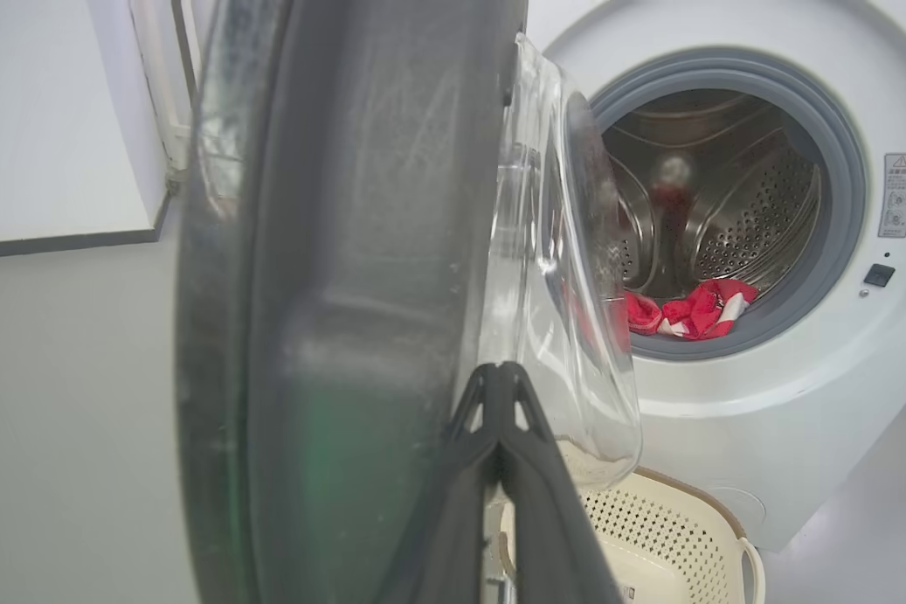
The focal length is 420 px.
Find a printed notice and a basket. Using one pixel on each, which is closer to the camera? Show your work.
Printed notice: pixel (900, 180), depth ≈ 39.4 cm
Basket: pixel (670, 536), depth ≈ 63.4 cm
Compare the depths: 39.4 < 63.4
Closer to the camera: printed notice
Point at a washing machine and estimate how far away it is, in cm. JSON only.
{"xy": [841, 116], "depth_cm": 38.6}
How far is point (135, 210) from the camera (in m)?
1.37
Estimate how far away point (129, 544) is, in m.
0.59
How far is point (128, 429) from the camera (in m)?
0.76
